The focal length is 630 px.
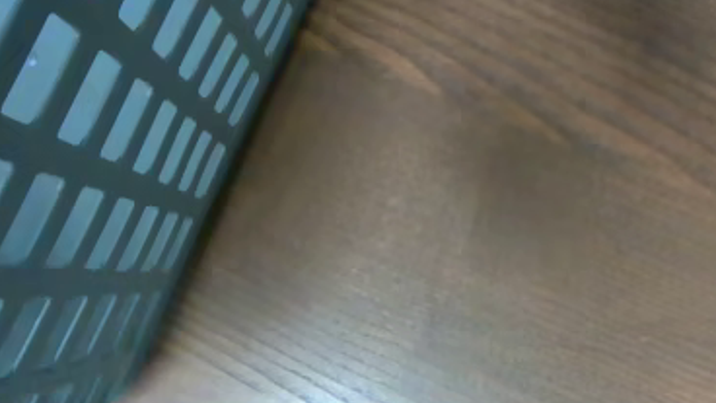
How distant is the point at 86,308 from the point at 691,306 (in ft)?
0.912

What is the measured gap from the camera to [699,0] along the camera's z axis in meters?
0.332

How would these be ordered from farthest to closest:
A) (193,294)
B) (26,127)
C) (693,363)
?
(193,294) → (693,363) → (26,127)

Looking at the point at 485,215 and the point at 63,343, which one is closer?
the point at 63,343

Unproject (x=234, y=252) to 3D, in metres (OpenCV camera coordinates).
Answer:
(-0.063, 0.027, 0.347)

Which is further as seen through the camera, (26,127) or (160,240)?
(160,240)

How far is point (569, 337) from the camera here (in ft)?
1.030

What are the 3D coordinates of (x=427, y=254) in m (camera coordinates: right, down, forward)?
(0.037, 0.028, 0.332)

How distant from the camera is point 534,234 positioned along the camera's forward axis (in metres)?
0.325

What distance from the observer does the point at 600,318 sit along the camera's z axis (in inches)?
12.32

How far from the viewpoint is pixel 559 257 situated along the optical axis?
0.321 meters

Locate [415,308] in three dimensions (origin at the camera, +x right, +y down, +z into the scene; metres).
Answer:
(0.031, 0.056, 0.328)

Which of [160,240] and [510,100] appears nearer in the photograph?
[160,240]

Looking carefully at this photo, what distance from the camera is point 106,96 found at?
195mm

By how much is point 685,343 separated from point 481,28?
0.665 ft

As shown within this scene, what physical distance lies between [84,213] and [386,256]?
16.1cm

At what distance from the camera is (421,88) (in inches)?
13.68

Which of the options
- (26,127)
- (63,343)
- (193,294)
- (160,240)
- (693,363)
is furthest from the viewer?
(193,294)

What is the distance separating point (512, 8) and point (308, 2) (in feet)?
0.368

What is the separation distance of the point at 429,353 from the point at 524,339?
5.0 centimetres

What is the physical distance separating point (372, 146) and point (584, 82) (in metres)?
0.121

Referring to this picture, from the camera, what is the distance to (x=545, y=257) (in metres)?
0.322

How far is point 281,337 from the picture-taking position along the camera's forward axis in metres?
0.336
